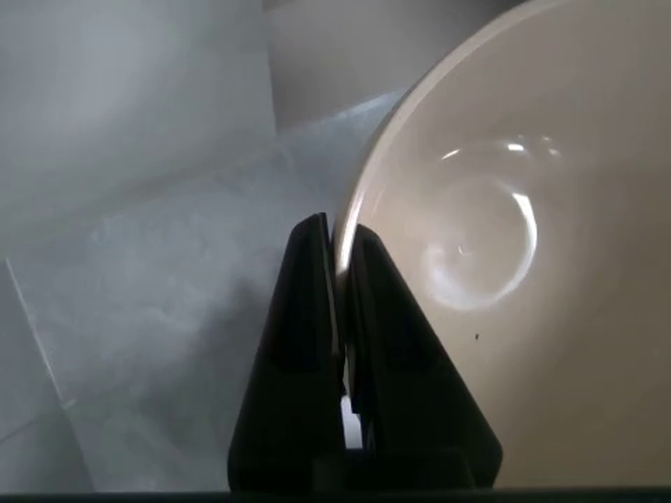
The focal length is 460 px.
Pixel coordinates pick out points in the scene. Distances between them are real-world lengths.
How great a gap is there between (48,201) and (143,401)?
1.211 feet

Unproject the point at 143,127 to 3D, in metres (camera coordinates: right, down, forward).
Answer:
(-0.146, -0.094, 0.335)

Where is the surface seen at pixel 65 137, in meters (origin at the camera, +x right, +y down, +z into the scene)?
(-0.184, -0.078, 0.295)

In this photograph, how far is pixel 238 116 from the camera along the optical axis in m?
0.399

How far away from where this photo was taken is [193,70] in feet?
0.928

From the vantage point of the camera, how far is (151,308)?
657 mm

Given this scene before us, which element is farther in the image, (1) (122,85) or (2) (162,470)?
(2) (162,470)

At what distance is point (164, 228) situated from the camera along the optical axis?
66.0 cm

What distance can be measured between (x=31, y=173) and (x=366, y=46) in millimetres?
423

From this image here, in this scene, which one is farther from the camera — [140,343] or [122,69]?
[140,343]

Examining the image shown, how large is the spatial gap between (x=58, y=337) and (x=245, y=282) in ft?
0.939

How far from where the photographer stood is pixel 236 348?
2.211ft

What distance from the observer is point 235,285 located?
2.212ft

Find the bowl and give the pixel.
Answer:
[526, 252]

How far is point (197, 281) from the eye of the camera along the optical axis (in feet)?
2.187

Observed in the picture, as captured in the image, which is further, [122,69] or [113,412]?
[113,412]

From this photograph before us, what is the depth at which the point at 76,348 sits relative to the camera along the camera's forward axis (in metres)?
0.640

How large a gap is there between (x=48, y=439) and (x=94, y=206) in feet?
1.130
